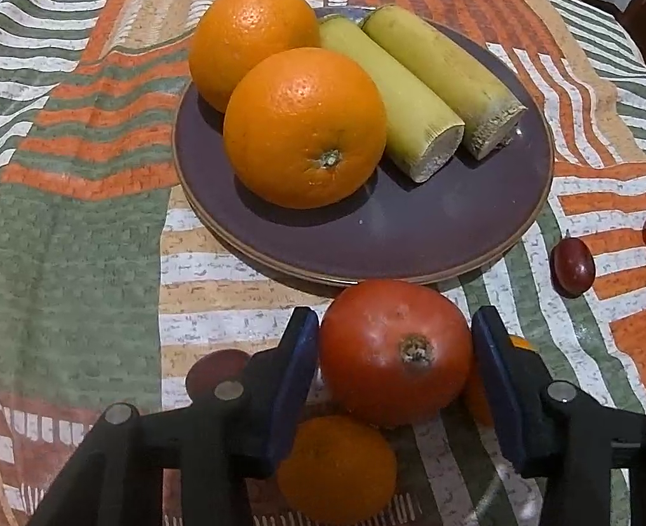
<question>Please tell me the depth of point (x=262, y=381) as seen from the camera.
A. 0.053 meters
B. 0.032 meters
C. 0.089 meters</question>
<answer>C. 0.089 meters</answer>
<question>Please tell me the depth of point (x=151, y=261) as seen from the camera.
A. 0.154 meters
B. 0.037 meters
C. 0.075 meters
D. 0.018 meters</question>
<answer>A. 0.154 meters</answer>
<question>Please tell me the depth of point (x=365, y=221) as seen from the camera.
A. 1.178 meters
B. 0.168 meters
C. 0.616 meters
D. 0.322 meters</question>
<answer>B. 0.168 meters</answer>
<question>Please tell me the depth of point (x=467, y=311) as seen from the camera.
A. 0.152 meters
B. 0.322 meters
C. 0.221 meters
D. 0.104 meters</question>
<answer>A. 0.152 meters</answer>
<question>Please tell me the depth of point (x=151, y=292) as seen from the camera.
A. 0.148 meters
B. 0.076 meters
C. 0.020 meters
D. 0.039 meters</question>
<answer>A. 0.148 meters</answer>
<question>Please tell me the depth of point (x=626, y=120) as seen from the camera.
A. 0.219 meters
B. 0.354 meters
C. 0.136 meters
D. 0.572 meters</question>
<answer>A. 0.219 meters</answer>
